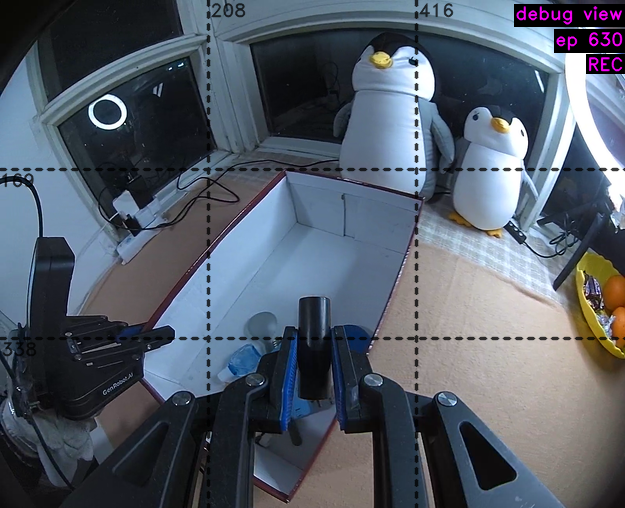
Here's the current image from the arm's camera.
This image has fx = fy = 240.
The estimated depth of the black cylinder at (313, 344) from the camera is 11.0 centimeters.
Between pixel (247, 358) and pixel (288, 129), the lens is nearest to pixel (247, 358).
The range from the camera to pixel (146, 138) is 39.7 centimeters.
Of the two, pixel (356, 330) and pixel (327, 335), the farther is pixel (356, 330).
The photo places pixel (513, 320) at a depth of 24.1 centimeters.
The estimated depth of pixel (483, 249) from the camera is 31.9 centimeters.
